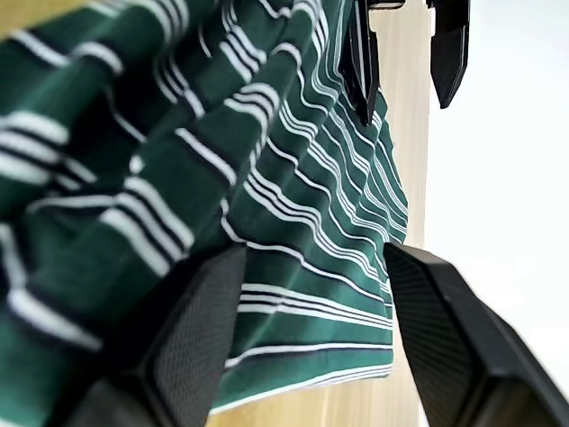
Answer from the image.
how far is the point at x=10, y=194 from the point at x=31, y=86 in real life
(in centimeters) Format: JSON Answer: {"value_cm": 2.8}
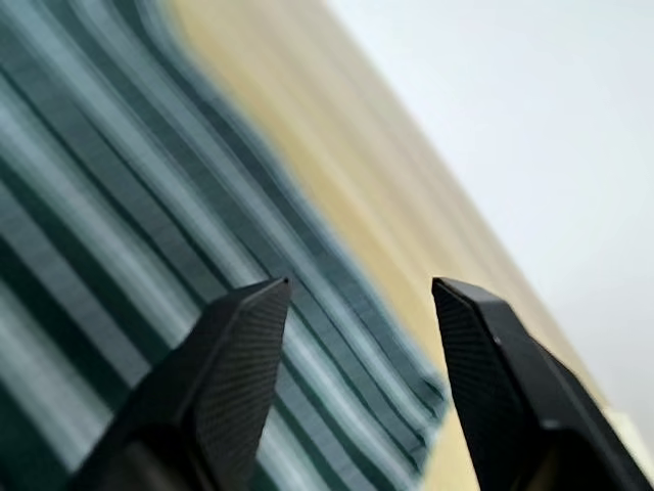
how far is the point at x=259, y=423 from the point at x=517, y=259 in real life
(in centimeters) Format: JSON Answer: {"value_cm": 58.2}
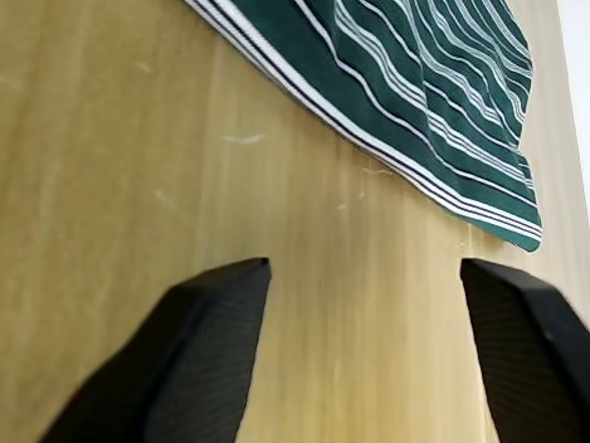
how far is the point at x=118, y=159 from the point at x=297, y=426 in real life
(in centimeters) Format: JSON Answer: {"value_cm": 10.2}
